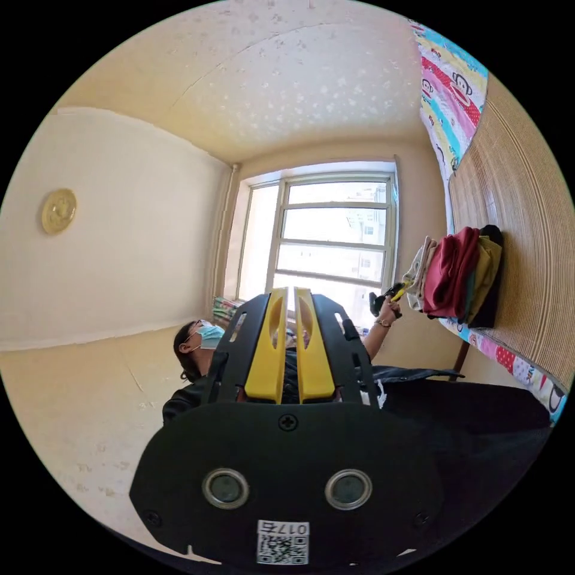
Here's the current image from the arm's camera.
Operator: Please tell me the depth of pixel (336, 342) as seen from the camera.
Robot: Approximately 0.078 m.
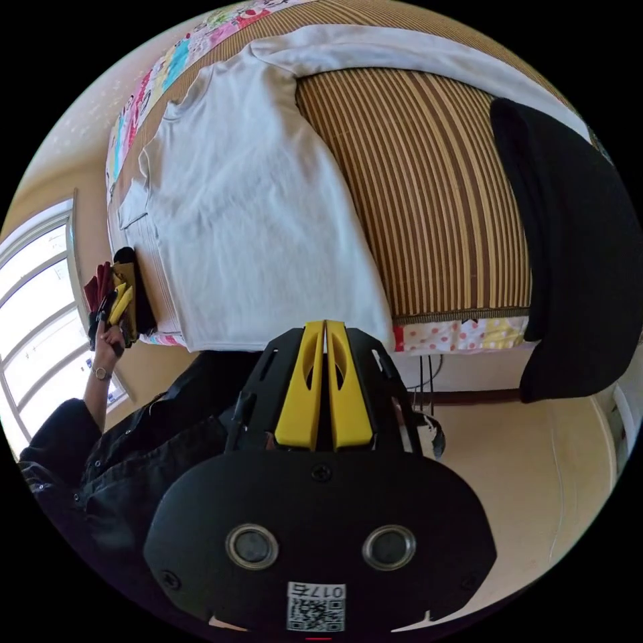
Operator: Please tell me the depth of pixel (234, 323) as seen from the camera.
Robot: Approximately 0.382 m.
